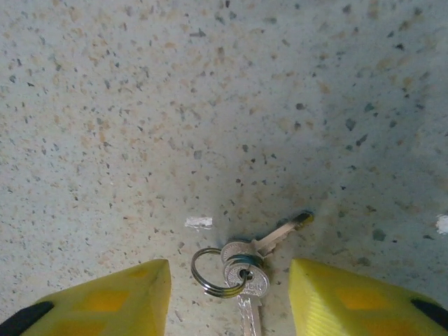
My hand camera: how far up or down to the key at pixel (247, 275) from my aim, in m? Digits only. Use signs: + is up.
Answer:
-0.007
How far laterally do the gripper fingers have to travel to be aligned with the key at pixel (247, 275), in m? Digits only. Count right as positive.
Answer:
0.007
